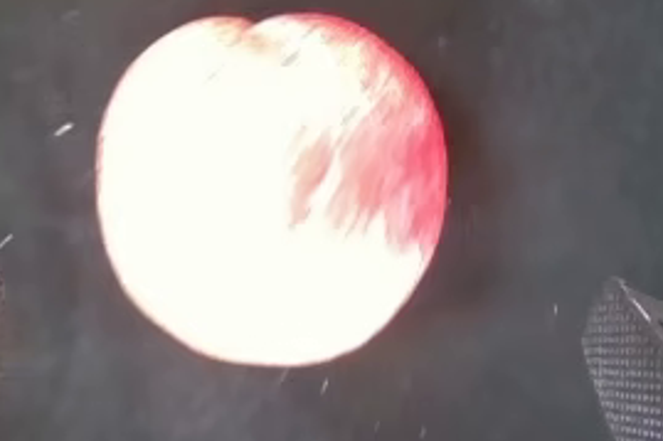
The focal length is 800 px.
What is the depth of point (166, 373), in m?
0.21
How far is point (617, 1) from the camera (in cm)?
17.4
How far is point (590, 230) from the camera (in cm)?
19.3
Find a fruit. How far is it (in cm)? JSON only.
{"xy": [272, 134], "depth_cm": 12.9}
